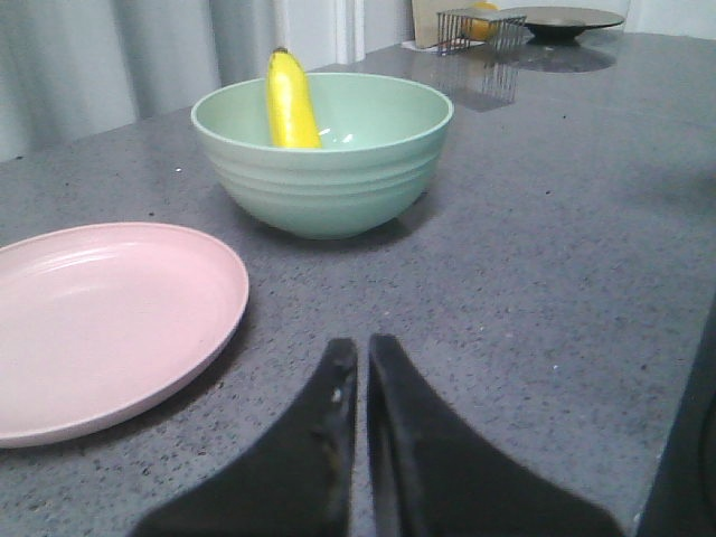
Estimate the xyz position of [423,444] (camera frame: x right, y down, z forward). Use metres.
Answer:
(0.008, 0.026, 0.071)

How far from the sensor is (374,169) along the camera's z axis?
352 mm

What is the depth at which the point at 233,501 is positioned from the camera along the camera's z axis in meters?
0.058

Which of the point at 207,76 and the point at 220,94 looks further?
the point at 207,76

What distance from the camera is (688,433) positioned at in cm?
27.6

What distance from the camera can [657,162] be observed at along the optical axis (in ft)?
1.898

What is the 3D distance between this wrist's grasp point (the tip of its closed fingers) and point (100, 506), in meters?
0.185

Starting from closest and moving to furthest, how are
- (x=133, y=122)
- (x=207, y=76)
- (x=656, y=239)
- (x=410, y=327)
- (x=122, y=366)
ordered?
(x=122, y=366)
(x=410, y=327)
(x=656, y=239)
(x=133, y=122)
(x=207, y=76)

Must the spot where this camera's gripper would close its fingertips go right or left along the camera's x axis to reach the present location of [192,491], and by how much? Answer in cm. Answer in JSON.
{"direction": "left", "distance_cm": 1.8}

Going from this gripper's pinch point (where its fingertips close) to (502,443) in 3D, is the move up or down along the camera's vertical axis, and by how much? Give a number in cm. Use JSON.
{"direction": "down", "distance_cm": 6.3}

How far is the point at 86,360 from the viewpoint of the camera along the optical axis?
0.311m

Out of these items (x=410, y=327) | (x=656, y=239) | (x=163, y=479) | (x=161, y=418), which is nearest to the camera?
(x=163, y=479)

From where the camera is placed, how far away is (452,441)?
0.238 feet

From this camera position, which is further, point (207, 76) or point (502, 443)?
point (207, 76)

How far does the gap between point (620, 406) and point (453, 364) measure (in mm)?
88

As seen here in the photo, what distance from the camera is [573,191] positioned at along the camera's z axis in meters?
0.519

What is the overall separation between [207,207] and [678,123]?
1.873 ft

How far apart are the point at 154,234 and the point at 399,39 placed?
0.816 metres

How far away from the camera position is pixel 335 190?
357mm

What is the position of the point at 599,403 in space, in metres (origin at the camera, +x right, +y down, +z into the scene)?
(0.126, 0.083, 0.293)

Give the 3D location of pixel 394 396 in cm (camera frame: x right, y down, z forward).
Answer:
(0.6, 2.3, 8.6)

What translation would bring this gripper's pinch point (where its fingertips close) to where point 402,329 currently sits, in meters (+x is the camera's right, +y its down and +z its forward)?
(0.027, 0.019, 0.227)

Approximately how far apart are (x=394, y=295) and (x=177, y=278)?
0.482 ft

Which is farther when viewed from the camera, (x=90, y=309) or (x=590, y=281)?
(x=590, y=281)

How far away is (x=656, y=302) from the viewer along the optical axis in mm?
367

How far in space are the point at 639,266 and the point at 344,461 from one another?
0.394 metres

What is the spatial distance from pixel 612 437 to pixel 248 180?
0.258 m
